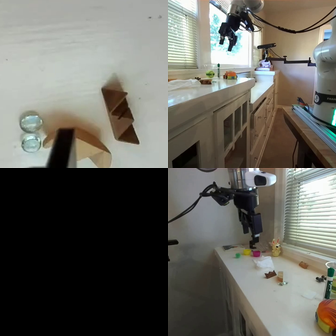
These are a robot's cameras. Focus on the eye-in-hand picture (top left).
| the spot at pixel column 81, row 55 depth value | 13.7 inches. |
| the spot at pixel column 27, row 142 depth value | 14.9 inches. |
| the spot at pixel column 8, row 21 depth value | 12.5 inches. |
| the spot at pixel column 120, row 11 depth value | 13.2 inches. |
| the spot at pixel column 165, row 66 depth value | 14.6 inches. |
